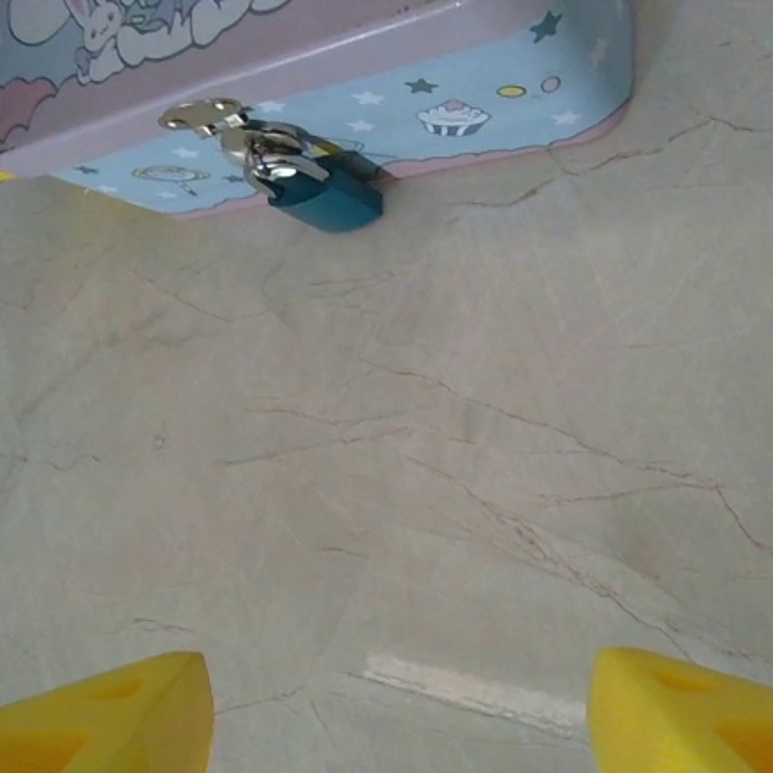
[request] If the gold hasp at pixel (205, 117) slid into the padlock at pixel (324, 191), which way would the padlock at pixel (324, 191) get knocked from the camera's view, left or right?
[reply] Right
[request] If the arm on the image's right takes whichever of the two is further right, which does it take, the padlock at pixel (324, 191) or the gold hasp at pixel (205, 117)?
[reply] The padlock
